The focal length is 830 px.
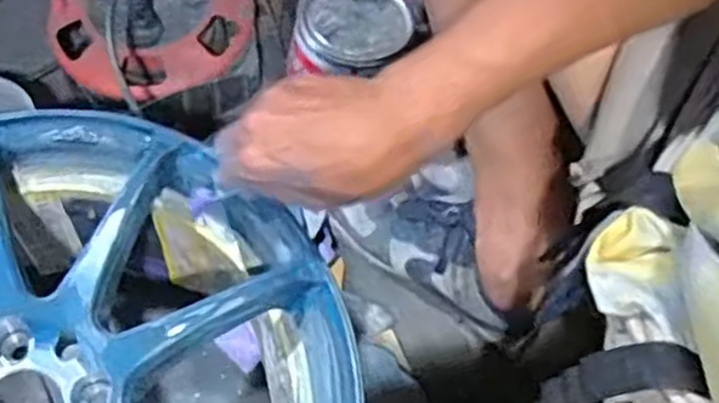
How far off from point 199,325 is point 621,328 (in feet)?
0.780

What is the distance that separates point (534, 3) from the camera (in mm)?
434

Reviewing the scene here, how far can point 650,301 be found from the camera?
422mm

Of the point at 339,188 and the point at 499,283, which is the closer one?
the point at 339,188

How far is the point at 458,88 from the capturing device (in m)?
0.449

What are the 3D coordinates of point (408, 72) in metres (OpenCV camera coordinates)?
(0.025, -0.070, 0.467)

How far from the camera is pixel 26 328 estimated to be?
1.758ft

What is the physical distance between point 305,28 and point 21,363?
38.5 centimetres

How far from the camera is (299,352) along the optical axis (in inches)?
21.60

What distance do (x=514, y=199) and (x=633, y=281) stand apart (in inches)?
9.44

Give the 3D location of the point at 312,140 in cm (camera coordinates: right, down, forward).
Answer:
(-2.8, -3.5, 47.7)

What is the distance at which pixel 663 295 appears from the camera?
0.422 metres

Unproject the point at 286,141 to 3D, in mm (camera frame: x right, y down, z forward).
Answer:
(-43, -35, 481)

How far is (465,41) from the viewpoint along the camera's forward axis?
0.451 m

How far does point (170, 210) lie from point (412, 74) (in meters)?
0.236

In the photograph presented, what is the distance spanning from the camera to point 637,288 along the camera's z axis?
1.412 feet

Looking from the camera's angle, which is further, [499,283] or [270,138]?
[499,283]

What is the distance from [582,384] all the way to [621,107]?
161mm

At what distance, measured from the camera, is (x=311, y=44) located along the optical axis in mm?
740

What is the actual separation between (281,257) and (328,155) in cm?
11.3
